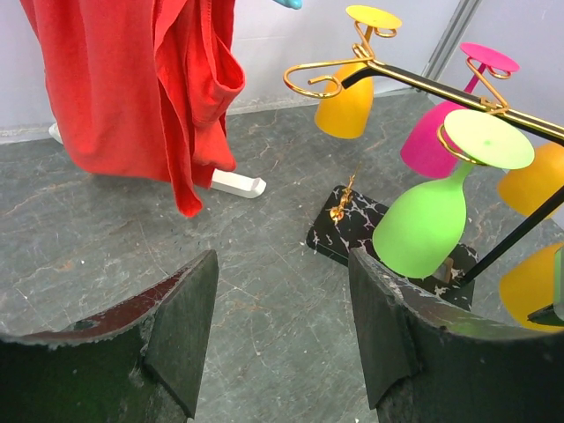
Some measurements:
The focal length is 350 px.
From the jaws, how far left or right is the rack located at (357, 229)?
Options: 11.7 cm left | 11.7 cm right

11.7 cm right

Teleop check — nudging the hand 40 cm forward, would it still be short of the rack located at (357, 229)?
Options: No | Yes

No

